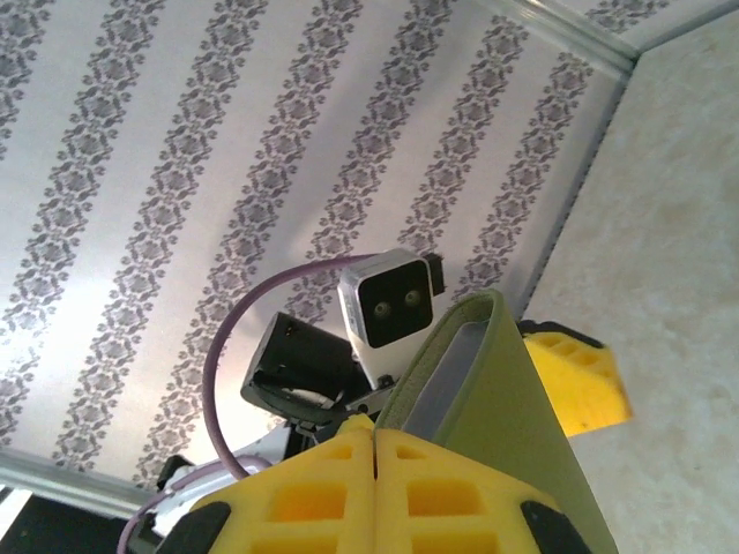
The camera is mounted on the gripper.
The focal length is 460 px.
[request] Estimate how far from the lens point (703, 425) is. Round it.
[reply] 16 inches
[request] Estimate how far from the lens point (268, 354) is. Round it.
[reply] 12 inches
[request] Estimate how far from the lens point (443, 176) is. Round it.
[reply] 31 inches
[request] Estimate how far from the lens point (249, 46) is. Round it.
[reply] 28 inches
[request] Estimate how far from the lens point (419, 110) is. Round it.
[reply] 30 inches
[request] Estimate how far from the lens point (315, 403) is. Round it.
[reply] 12 inches
